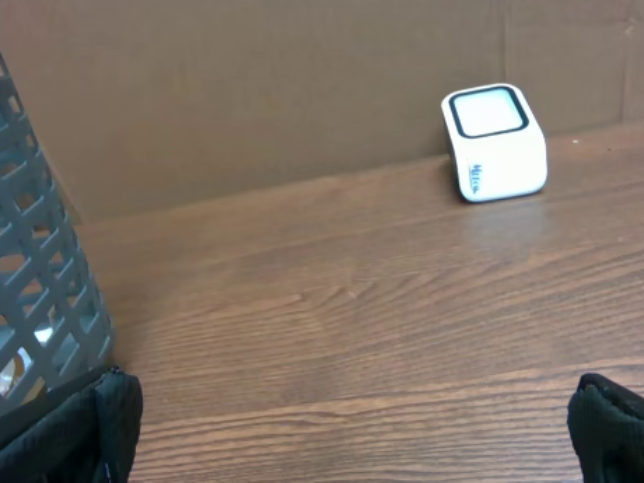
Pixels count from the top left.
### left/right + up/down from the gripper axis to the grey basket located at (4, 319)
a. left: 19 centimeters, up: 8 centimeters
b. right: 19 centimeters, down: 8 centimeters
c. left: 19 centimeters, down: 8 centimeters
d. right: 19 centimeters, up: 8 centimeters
c

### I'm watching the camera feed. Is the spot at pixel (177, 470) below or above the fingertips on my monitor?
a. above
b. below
b

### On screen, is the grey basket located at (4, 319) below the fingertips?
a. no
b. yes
a

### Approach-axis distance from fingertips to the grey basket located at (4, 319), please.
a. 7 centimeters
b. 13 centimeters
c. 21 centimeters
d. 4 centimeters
b

